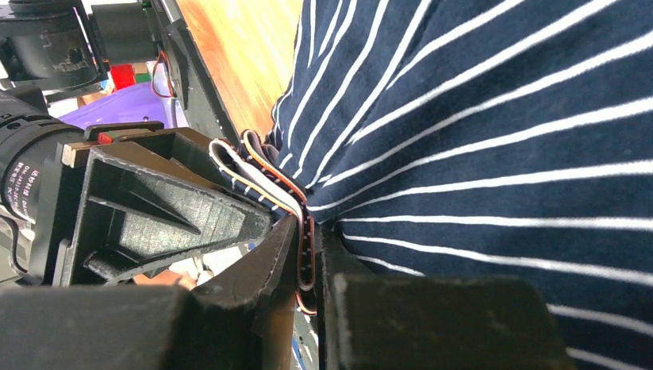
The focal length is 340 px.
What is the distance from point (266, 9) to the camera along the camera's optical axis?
0.476 ft

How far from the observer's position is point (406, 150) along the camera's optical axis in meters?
0.077

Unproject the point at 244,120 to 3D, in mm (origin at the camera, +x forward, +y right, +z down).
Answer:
(219, -53, -42)

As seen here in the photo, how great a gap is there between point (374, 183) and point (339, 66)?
3.7 cm

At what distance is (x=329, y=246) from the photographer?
0.106m

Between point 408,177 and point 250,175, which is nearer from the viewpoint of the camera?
point 408,177

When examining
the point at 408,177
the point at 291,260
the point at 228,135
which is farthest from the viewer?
the point at 228,135

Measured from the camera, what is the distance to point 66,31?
0.316 meters

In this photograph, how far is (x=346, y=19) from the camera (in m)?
0.093

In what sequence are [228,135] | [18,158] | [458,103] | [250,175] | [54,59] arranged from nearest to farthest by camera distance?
[458,103], [250,175], [18,158], [228,135], [54,59]

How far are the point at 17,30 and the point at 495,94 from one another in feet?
1.323

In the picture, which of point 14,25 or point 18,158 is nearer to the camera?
point 18,158

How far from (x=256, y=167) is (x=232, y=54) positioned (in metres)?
0.093

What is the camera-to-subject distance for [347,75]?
0.319ft

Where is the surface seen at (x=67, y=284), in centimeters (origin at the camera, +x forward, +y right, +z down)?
(15.8, -12.2, 4.7)

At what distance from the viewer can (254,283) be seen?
85 mm

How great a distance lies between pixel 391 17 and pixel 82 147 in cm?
14.0

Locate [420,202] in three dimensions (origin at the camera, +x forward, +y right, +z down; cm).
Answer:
(8.6, 2.4, 0.4)

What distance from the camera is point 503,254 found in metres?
0.072

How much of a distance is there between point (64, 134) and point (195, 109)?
0.179m

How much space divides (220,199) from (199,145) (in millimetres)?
52

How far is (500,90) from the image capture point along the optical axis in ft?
0.192

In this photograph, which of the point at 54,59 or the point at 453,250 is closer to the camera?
the point at 453,250
